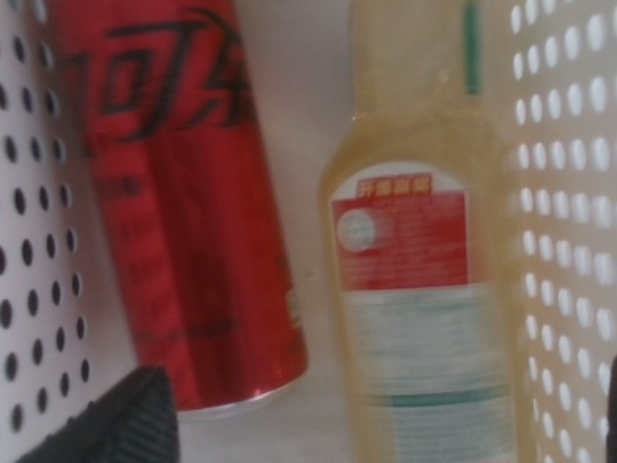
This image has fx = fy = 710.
**Question:** Distance from the white perforated dustbin at 595,167 to the spot at pixel 169,285? (in cm) A rough figure will do.
**Answer:** That's roughly 13 cm.

**Question:** For the spot at pixel 257,155 and the yellow tea bottle at 421,262, whose distance to the camera is larger?
**Answer:** The spot at pixel 257,155, by depth.

**Question:** How far does the yellow tea bottle at 421,262 sit from the red soda can at 170,183? (in cm) A rough figure will do.
**Answer:** Approximately 8 cm.

**Question:** The white perforated dustbin at 595,167 nearer to the lens than the spot at pixel 136,166? Answer yes or no.
**Answer:** Yes.

**Question:** Guess how far the red soda can at 170,183 is from the lens. (in cm) A rough figure will do.
**Answer:** 22 cm from the camera.

**Question:** Next: the spot at pixel 605,109 or the spot at pixel 169,285, which is closer to the camera?
**Answer:** It's the spot at pixel 605,109.

**Question:** Please tell me the depth of the spot at pixel 543,133 as seen from the camera. (in cm) A rough figure will do.
**Answer:** About 22 cm from the camera.

